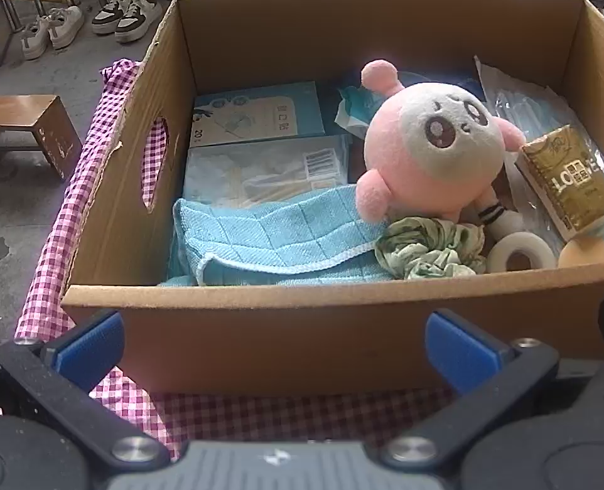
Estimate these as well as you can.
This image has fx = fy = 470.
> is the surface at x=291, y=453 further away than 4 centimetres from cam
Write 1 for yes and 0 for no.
1
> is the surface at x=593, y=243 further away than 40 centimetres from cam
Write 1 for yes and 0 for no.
0
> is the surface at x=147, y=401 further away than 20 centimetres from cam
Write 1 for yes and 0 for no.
1
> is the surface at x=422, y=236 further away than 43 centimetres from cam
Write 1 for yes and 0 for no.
0
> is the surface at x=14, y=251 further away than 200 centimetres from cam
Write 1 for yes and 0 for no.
0
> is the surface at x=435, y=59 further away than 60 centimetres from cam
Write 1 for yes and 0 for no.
0
